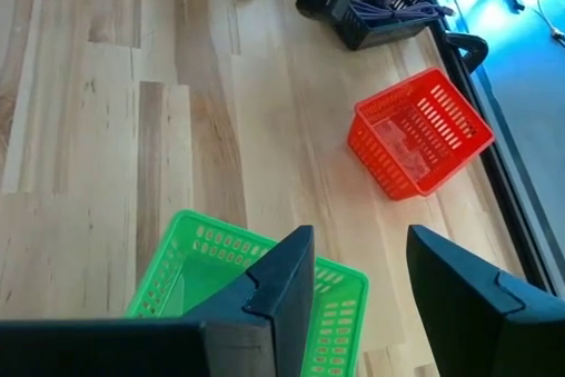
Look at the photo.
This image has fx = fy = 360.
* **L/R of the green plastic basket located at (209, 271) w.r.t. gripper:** left
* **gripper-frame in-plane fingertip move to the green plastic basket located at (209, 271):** left: 11 cm, then down: 12 cm
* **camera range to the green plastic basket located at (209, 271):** 29 cm
